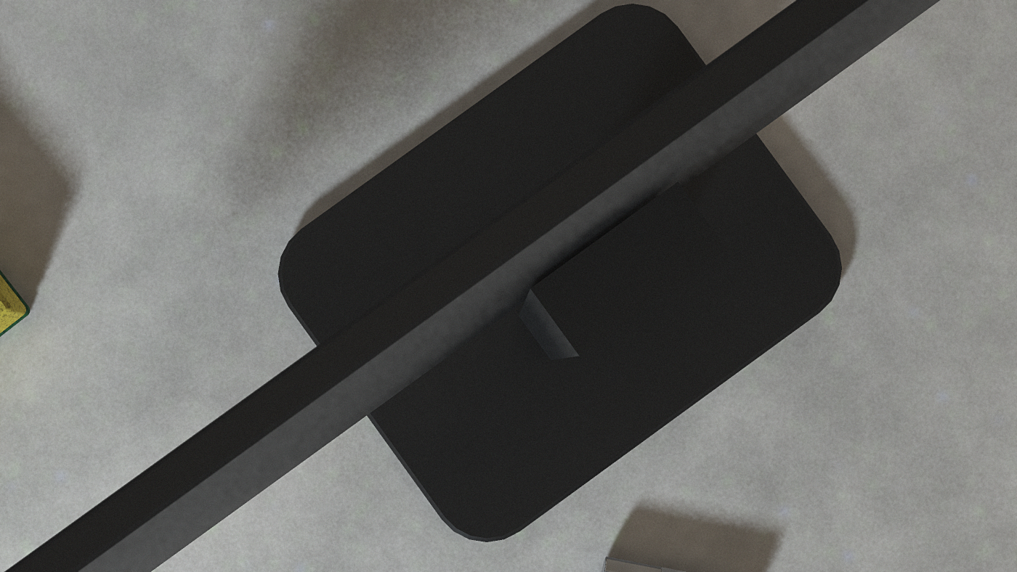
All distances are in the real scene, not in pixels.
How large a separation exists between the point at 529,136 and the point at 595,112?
0.032 metres

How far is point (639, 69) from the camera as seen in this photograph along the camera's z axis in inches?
31.51

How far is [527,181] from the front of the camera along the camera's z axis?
0.798 meters

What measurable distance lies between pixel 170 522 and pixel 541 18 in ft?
1.526

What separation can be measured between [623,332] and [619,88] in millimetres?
111

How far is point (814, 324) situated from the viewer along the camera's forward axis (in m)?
0.805

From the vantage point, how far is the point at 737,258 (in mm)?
797

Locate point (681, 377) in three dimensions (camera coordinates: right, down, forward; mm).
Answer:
(78, 41, 794)

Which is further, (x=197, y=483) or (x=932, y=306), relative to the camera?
(x=932, y=306)

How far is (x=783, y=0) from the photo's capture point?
813 millimetres

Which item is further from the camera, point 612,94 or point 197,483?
point 612,94

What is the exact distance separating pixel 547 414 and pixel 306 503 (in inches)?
4.63

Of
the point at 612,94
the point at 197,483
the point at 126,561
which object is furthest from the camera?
the point at 612,94

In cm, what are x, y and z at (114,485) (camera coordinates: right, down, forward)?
(-18.0, 9.2, 80.0)

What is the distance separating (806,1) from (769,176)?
0.475 metres

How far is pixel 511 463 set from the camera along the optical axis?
2.597 ft

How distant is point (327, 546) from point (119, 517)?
483 mm

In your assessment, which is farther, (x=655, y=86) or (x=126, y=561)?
(x=655, y=86)

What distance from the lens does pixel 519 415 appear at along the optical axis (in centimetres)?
79.3

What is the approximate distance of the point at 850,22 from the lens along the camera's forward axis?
0.361m

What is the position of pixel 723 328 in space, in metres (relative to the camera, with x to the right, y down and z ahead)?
(0.098, 0.019, 0.795)

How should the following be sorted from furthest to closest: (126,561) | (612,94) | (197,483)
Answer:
(612,94)
(126,561)
(197,483)

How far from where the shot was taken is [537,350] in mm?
794
